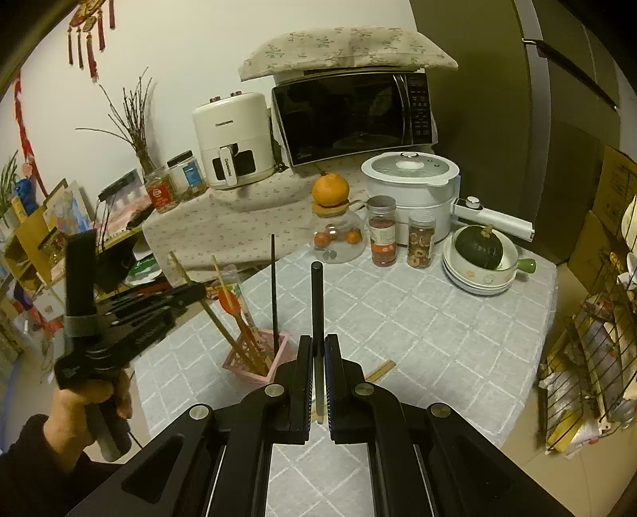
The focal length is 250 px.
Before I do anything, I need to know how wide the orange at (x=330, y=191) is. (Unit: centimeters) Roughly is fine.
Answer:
Around 8 centimeters across.
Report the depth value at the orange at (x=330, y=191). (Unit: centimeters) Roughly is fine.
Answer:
It's roughly 48 centimeters from the lens.
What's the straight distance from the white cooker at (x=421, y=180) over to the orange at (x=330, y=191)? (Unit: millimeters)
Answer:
That's roughly 188 millimeters.
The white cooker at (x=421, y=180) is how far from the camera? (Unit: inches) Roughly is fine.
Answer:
The depth is 17 inches.
